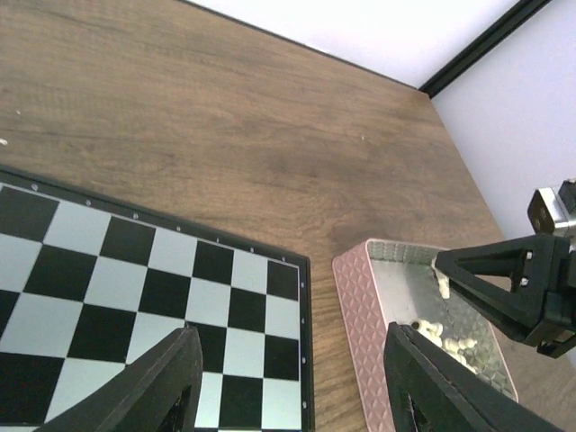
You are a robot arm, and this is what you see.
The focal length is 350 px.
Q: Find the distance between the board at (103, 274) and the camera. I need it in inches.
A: Approximately 8.8 inches.
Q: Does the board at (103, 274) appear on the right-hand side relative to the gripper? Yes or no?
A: No.
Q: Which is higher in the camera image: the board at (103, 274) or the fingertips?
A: The board at (103, 274).
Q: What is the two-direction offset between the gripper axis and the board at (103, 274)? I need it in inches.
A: Left: 4.8 inches; down: 2.2 inches.
